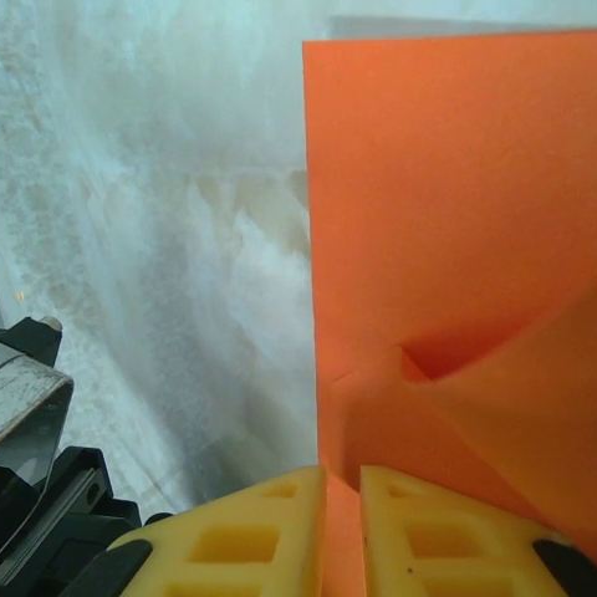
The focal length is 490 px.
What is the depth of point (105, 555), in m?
0.060
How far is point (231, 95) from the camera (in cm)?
9.5
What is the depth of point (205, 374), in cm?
14.1
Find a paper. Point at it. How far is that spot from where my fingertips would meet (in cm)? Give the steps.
Where the fingertips would meet: pixel (345, 488), depth ≈ 9.3 cm
Paper: pixel (504, 199), depth ≈ 5.6 cm
Forward = object depth - fingertip depth = 5.6 - 9.3 = -3.7 cm
Right of the fingertips ≈ 1.8 cm
Down from the fingertips ≈ -4.7 cm
Distance = √(forward² + right² + down²) = √((-3.7)² + 1.8² + (-4.7)²) = 6.2 cm
